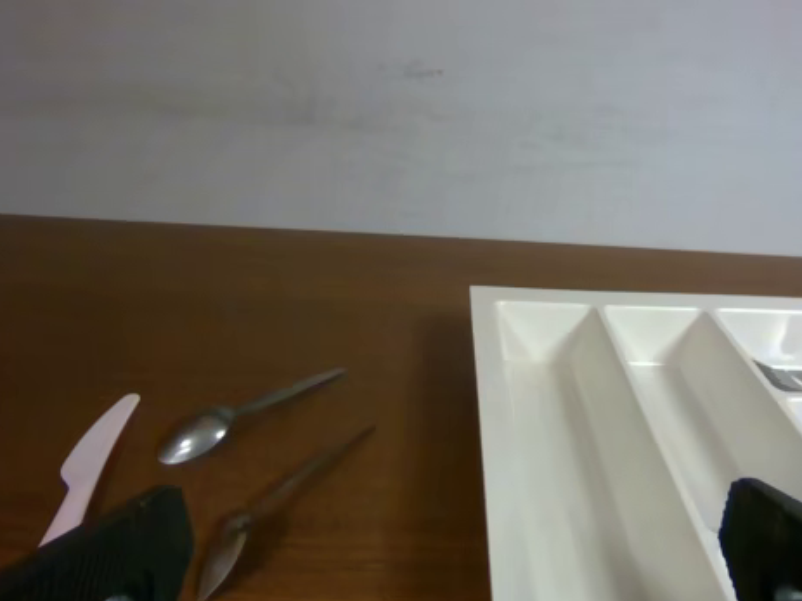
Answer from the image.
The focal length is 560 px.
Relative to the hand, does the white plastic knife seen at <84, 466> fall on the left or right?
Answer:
left
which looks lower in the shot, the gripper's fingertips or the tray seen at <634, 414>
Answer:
the gripper's fingertips
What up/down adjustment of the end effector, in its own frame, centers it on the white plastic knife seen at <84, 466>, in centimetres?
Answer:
14.4 centimetres down
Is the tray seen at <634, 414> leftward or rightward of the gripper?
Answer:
right
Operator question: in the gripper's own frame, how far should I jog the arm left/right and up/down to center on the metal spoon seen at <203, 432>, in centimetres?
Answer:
15.0 centimetres to the left and 13.4 centimetres down
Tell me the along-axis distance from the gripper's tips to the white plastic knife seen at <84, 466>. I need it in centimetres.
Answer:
approximately 17.2 centimetres
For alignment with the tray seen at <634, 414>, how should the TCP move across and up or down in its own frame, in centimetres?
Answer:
10.1 centimetres to the right and 12.4 centimetres down
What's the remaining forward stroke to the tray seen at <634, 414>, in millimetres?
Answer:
approximately 196 millimetres
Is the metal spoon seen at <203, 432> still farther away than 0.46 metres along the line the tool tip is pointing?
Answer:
no
